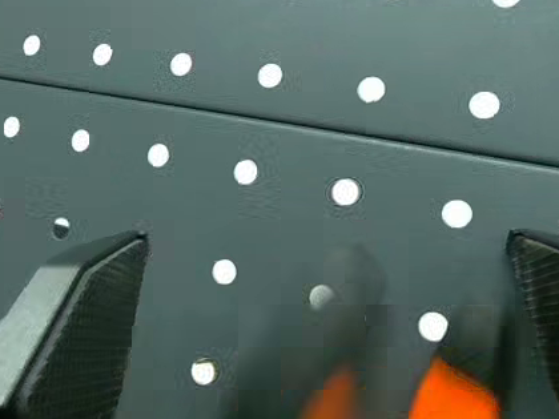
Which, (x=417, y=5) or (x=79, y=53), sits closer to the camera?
(x=417, y=5)

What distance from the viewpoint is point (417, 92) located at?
4.50 inches

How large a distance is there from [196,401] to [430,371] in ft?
0.18

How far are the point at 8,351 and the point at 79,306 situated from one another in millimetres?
10

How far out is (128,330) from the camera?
0.09m

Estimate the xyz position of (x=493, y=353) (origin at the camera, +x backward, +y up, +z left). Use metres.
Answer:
(-0.105, -0.029, -0.042)

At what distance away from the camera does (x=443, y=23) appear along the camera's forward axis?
11.4 cm

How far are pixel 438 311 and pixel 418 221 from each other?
0.02 m

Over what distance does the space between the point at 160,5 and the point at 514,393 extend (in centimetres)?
12.1

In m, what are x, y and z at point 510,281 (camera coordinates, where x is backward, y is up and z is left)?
(-0.106, -0.015, -0.047)

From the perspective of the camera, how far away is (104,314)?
7.8 cm

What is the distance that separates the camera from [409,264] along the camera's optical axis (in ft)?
0.37

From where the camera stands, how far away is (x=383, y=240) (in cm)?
11.4

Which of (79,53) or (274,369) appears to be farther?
(79,53)

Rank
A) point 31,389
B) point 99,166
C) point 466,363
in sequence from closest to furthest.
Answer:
point 31,389
point 466,363
point 99,166

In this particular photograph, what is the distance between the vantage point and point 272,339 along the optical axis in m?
0.12

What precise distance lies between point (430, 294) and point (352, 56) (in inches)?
2.18

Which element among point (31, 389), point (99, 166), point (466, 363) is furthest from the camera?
point (99, 166)

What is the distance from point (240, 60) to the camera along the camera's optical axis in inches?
5.01

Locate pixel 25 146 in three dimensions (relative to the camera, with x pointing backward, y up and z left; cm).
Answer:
(-14.3, 1.7, 7.0)

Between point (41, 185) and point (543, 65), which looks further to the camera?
point (41, 185)

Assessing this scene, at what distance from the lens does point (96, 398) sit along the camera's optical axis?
2.95 inches

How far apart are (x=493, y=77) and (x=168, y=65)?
77 mm
